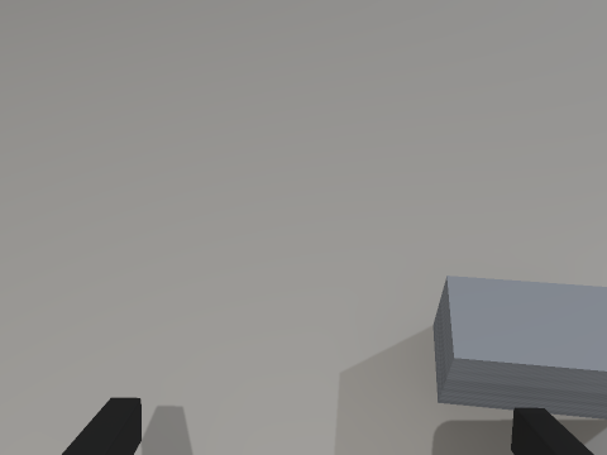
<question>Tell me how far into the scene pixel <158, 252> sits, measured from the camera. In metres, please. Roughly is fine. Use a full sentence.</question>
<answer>Looking through the camera, pixel <158, 252> is about 0.23 metres away.</answer>
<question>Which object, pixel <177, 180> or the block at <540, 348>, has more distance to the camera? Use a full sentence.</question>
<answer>When pixel <177, 180> and the block at <540, 348> are compared by camera distance, the farther is pixel <177, 180>.</answer>
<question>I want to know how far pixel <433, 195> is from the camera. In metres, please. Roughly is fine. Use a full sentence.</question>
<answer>From where the picture was taken, pixel <433, 195> is about 0.25 metres away.</answer>
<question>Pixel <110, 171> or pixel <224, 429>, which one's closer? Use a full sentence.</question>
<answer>The nearer to the camera, of pixel <224, 429> and pixel <110, 171>, is pixel <224, 429>.</answer>
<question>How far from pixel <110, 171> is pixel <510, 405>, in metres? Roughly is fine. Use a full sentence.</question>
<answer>The distance separating pixel <510, 405> and pixel <110, 171> is roughly 0.20 metres.</answer>
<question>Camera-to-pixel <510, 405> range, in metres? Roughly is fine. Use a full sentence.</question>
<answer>The distance from the camera to pixel <510, 405> is 0.18 metres.</answer>
